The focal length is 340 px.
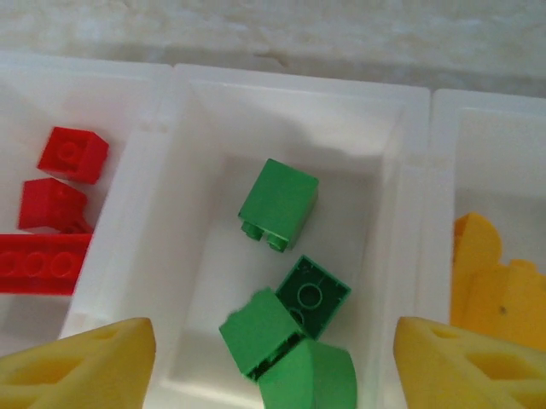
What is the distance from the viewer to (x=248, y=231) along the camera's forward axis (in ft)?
0.609

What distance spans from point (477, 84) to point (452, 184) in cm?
14.3

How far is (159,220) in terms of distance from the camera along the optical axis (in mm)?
150

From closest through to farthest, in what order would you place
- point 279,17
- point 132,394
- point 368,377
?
point 132,394 → point 368,377 → point 279,17

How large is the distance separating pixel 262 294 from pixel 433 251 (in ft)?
0.240

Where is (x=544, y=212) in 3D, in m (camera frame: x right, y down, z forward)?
(0.159, 0.003, 0.195)

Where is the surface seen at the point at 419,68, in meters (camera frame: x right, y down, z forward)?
(0.104, -0.100, 0.238)

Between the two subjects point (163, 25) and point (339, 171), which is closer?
point (339, 171)

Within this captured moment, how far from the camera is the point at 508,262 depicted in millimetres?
191

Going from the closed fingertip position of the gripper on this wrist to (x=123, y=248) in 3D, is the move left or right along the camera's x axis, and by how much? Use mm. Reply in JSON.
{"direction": "left", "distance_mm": 63}

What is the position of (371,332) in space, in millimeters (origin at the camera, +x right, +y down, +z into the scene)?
(38, 48, 129)

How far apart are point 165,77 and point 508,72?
0.227m

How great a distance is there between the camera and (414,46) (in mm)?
244

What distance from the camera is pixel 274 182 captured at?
186mm

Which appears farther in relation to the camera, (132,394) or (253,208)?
(253,208)

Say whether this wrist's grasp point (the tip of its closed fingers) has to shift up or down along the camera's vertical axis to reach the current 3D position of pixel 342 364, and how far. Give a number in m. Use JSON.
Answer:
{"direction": "down", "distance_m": 0.034}

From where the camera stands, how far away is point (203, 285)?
206 millimetres

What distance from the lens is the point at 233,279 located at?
8.08 inches

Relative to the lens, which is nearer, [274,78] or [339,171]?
[274,78]

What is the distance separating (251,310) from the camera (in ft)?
0.488

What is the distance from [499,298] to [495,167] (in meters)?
0.075

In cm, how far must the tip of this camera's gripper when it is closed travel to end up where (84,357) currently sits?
4.7

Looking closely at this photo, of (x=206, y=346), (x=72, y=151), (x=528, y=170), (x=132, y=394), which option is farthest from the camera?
(x=72, y=151)

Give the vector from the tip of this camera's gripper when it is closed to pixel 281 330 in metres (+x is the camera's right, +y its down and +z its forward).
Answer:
(0.003, 0.018, 0.052)

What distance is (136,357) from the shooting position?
8.2 cm

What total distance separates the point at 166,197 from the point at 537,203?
0.681 ft

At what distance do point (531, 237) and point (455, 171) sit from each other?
0.338 feet
